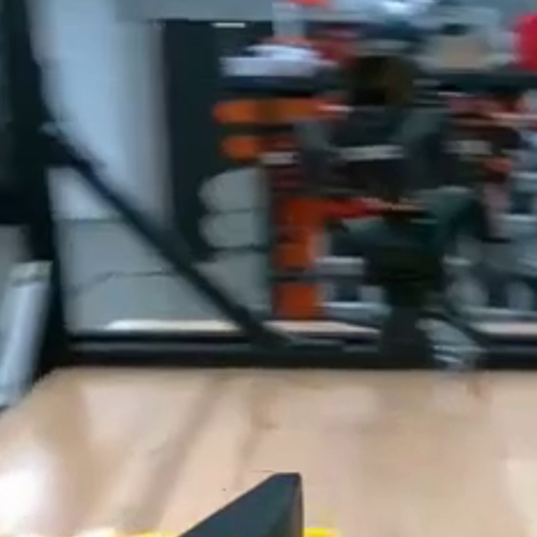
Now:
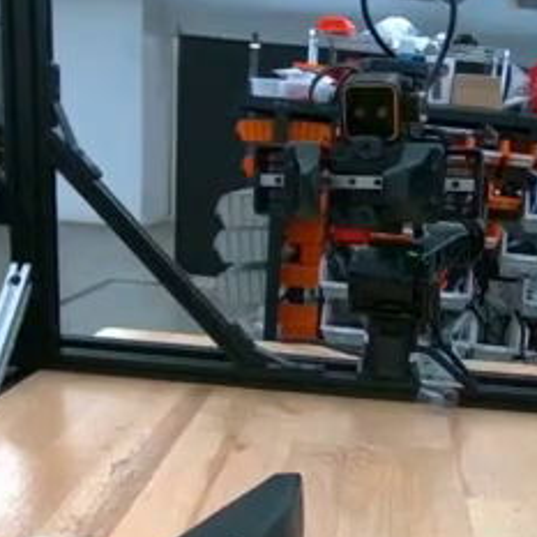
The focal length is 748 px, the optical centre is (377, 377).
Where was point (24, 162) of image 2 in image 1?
[27, 161]
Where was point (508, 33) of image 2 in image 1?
out of view
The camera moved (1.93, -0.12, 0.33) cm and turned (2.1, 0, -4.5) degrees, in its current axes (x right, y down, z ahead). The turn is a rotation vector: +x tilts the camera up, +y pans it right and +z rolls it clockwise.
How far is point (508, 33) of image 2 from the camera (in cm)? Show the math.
Match in image 1: out of view, so can't triangulate
Depth ≈ 441.4 cm
